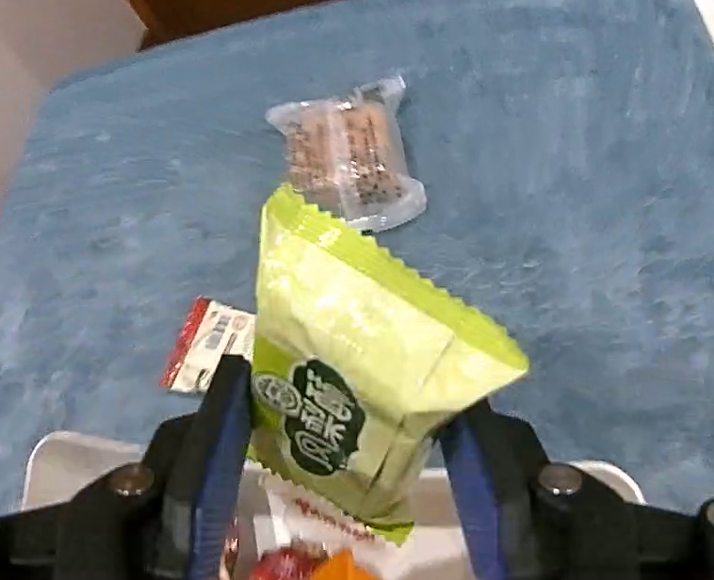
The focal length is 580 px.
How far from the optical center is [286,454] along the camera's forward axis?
0.116m

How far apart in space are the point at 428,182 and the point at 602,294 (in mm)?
138

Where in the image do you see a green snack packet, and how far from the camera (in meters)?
(361, 362), 0.097 meters

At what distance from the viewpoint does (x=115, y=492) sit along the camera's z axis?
7.5 centimetres

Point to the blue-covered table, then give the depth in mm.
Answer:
[624,184], 340 mm

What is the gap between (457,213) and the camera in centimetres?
36.7

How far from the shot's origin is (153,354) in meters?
0.389

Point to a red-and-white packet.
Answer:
[210,344]

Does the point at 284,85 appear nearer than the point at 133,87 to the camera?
Yes

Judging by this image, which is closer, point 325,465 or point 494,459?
point 494,459

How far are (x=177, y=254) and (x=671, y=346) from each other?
341 millimetres

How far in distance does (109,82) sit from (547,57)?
427 mm

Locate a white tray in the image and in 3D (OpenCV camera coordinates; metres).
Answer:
(78, 466), at (-0.166, 0.111, 0.309)

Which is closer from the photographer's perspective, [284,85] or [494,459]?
[494,459]

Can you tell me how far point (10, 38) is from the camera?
1015 millimetres

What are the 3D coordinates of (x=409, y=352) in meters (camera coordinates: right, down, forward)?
(0.009, 0.011, 0.096)

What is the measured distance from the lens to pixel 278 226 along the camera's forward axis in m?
0.094

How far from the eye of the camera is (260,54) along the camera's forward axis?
479mm

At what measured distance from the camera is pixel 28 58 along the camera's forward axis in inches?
42.64

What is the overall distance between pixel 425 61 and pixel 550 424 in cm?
28.7

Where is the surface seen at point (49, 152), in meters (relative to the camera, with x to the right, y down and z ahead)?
(-0.313, -0.133, 0.514)
